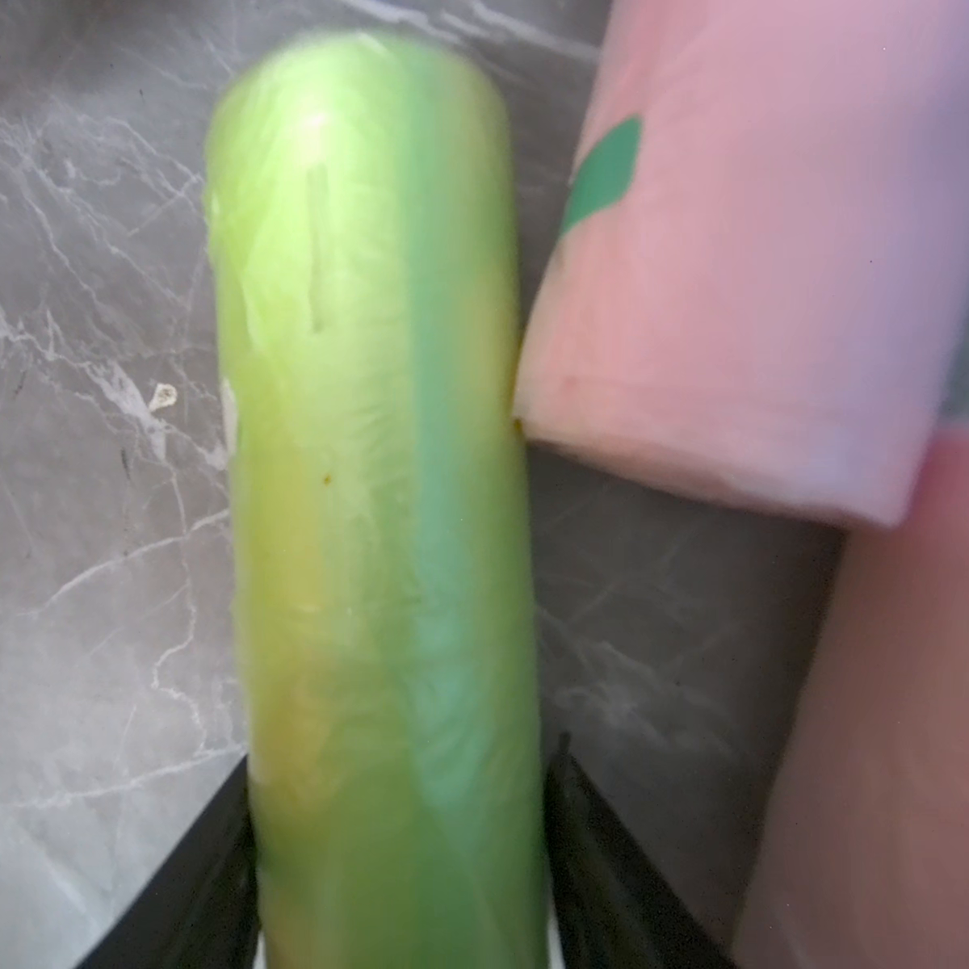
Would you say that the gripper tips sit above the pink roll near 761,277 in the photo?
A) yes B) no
B
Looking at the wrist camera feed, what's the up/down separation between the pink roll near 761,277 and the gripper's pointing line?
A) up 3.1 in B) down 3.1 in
A
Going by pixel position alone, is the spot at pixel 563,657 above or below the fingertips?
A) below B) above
B
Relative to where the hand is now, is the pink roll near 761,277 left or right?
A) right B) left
A
